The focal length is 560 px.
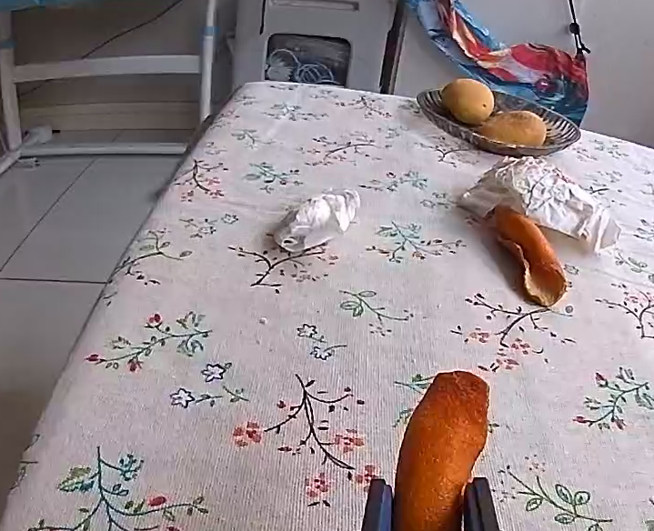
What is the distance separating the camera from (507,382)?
226 mm

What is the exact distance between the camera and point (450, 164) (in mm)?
423

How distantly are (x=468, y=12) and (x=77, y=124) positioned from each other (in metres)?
1.152

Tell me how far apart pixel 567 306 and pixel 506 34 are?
114.2cm

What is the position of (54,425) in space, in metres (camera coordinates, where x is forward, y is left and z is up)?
(0.183, 0.102, -0.054)

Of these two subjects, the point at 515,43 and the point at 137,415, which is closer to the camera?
the point at 137,415

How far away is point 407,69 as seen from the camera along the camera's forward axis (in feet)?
4.243

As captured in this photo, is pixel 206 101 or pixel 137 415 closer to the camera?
pixel 137 415

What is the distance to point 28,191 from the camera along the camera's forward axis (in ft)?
4.236

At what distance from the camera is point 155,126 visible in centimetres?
157.6

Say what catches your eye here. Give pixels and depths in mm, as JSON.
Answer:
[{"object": "crumpled tissue", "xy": [316, 220], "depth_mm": 296}, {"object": "table", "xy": [334, 347], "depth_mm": 235}, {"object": "long orange peel", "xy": [438, 484], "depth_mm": 110}, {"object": "white wrapper", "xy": [543, 197], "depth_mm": 323}]

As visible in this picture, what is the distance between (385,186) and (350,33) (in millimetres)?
1013

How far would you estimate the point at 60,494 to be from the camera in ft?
0.520

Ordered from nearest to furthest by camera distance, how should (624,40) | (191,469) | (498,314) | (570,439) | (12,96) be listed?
(191,469)
(570,439)
(498,314)
(624,40)
(12,96)

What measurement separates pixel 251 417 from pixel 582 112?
1.317 metres

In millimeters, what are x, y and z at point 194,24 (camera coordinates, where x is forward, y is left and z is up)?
(1400, 376, 659)

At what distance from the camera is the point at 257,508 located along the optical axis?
0.164 metres

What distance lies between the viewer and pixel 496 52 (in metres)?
1.209
